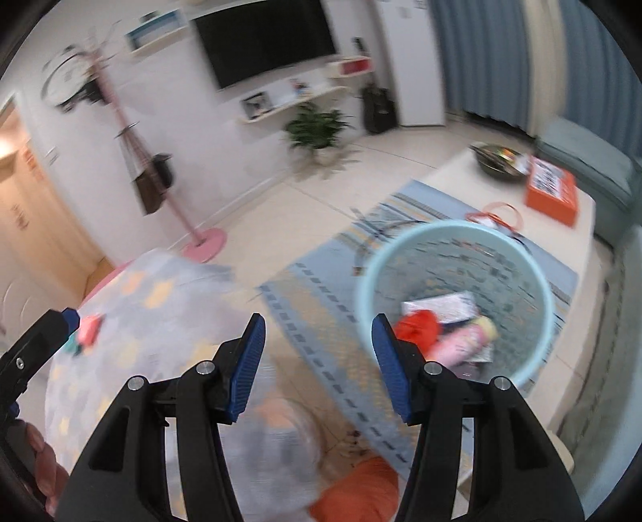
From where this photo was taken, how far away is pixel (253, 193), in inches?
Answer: Roughly 75 in from the viewpoint.
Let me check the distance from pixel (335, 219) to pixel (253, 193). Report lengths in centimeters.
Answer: Somewhere around 82 cm.
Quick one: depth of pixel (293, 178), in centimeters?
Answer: About 196 cm from the camera.
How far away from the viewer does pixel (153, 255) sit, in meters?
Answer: Pixel (153, 255) sits about 0.35 m away.
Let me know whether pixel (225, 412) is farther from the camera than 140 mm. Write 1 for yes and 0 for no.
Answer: 0
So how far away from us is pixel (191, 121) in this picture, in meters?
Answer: Pixel (191, 121) sits about 1.33 m away.
